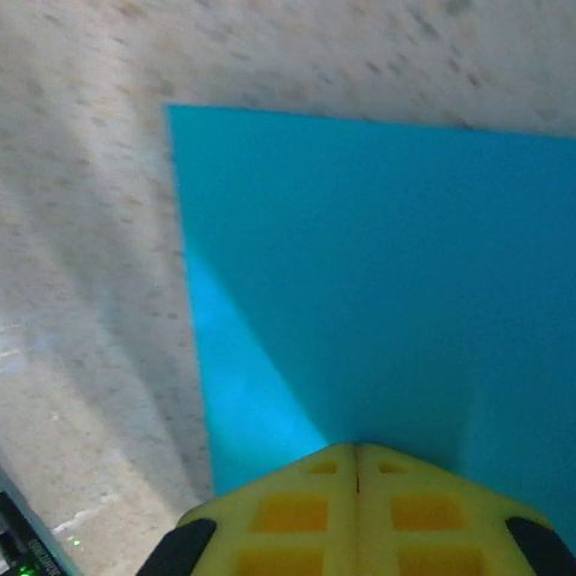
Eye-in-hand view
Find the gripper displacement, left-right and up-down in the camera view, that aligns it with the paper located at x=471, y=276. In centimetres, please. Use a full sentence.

The sideways and vertical offset from the gripper's axis to the paper located at x=471, y=276 is 1.6 centimetres right and 4.4 centimetres up.

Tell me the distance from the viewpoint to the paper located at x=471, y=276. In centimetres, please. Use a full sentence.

Looking through the camera, the paper located at x=471, y=276 is about 6.9 centimetres away.

